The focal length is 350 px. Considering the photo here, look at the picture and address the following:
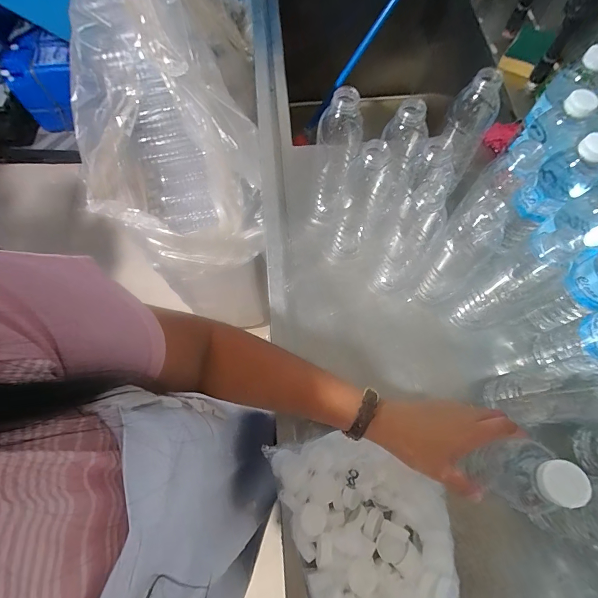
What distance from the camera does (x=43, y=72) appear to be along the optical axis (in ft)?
5.342

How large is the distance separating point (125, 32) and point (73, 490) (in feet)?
3.376

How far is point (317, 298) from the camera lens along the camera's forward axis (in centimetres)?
53.8

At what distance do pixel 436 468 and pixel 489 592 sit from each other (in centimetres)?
19.6

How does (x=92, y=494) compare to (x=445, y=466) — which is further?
(x=445, y=466)

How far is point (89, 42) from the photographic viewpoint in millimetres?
799

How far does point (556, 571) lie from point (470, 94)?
1.907ft

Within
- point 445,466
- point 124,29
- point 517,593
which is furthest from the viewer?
point 124,29

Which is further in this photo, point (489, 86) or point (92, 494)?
point (489, 86)

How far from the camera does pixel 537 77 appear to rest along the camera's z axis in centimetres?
65.8

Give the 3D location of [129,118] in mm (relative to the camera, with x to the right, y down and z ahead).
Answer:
(-409, -435, 836)

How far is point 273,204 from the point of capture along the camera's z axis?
0.603 meters

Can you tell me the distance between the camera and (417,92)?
1.126 meters

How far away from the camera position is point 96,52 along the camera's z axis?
2.679 feet

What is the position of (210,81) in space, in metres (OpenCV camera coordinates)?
(-0.212, -0.518, 0.826)

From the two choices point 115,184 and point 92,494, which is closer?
point 92,494

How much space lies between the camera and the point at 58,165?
1.803 m

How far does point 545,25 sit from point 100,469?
107.9 centimetres

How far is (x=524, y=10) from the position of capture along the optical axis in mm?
688

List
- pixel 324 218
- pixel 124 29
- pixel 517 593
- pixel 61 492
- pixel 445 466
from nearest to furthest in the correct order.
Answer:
pixel 61 492 → pixel 445 466 → pixel 517 593 → pixel 324 218 → pixel 124 29

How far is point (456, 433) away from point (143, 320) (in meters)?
0.308

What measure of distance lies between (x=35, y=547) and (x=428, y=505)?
0.365 m

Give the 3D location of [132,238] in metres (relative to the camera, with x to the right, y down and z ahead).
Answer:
(-0.367, -0.134, 0.764)
